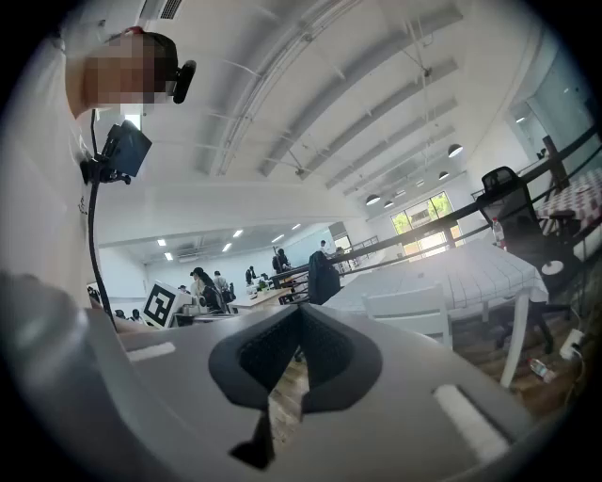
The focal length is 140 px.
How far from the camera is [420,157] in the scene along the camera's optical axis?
170.56 inches

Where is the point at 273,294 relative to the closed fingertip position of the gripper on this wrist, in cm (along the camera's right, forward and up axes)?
(-45.5, 211.0, -90.9)

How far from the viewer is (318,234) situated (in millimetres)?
5504

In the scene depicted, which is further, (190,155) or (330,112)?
(330,112)

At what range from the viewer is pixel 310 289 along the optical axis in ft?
5.557

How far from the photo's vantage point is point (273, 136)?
2.650m

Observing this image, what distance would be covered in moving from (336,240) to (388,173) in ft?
12.557

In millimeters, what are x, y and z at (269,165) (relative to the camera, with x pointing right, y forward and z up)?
(-817, 3390, 1812)

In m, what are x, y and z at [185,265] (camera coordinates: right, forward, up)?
(-4.684, 4.774, -1.227)

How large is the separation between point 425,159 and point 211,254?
380.16 inches

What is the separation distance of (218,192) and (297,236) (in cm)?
353.5

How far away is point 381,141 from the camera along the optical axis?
3.700 meters

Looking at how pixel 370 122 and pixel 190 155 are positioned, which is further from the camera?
pixel 370 122

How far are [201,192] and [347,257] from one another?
2936 millimetres

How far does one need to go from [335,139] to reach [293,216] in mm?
2438

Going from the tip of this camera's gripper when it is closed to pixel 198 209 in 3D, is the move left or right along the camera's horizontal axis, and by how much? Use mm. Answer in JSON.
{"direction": "left", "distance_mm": 1962}

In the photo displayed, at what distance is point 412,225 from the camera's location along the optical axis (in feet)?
16.021

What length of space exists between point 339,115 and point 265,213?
2.870 meters

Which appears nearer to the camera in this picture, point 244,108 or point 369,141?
point 244,108

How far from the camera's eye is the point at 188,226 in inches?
84.28

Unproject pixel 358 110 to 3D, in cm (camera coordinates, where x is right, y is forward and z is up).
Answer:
(134.8, 255.6, 293.4)

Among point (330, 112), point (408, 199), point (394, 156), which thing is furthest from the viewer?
point (408, 199)

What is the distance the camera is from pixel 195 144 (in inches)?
75.28

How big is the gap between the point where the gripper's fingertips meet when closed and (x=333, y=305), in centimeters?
94.1

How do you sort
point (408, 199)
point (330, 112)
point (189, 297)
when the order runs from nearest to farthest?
point (189, 297) < point (330, 112) < point (408, 199)

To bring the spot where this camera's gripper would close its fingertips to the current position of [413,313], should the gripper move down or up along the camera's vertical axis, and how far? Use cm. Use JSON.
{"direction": "down", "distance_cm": 29.9}

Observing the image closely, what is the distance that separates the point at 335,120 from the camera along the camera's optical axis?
2721 millimetres
